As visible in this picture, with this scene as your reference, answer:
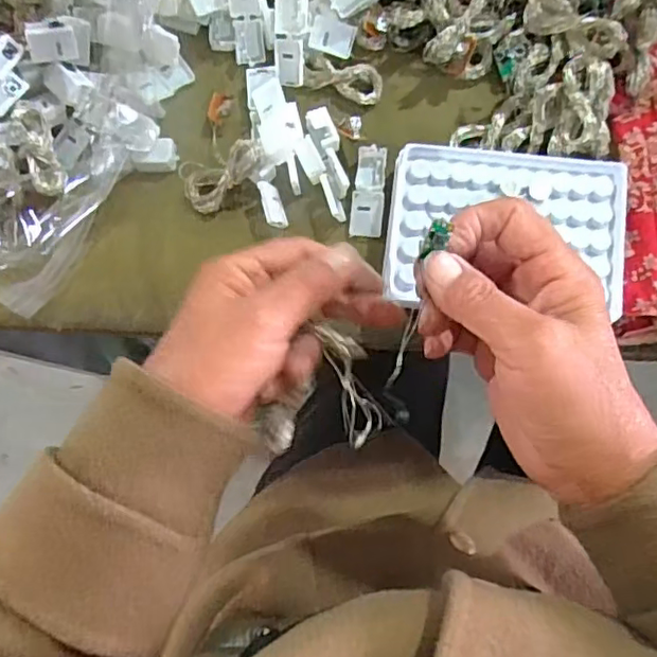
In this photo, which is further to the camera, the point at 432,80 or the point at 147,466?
the point at 432,80

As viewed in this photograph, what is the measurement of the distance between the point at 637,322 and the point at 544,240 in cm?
12.7

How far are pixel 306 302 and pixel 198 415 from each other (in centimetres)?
6.8

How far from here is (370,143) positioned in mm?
384

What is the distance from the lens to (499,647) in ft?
0.736

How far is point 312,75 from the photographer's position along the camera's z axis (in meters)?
0.388

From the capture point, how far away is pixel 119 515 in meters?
0.243

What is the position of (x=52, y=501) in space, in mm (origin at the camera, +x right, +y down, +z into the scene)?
(-109, 68, 244)

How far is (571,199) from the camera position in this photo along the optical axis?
35.6 centimetres

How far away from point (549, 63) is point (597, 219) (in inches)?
3.97

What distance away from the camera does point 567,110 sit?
0.363 meters

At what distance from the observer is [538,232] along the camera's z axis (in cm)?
26.3

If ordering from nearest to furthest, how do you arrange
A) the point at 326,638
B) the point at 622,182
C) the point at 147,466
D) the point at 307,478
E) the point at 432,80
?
the point at 326,638 < the point at 147,466 < the point at 622,182 < the point at 432,80 < the point at 307,478

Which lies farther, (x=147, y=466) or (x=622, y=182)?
(x=622, y=182)

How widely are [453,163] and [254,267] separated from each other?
143mm

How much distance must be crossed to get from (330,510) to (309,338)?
21.0cm

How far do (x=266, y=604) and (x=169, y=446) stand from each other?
152 mm

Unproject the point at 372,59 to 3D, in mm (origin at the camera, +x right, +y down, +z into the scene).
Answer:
(28, -172, 399)

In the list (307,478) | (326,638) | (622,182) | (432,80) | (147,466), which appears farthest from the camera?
(307,478)

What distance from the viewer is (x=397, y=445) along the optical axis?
487 mm

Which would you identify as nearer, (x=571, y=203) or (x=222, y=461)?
(x=222, y=461)

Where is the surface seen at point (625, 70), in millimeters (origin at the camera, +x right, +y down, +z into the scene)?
(177, -154, 370)

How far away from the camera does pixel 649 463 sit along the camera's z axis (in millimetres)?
235
